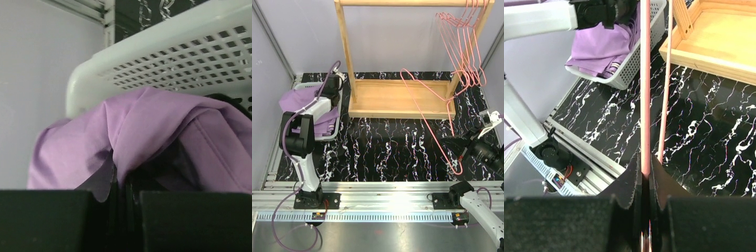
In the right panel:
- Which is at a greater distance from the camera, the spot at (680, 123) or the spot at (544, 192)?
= spot at (544, 192)
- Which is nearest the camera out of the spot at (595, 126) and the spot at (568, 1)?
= spot at (568, 1)
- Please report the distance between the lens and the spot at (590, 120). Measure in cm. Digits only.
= 75.7
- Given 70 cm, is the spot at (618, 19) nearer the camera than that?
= Yep.
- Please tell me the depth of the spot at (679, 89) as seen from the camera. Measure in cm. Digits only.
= 62.8
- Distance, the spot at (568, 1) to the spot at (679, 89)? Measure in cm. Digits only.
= 35.5
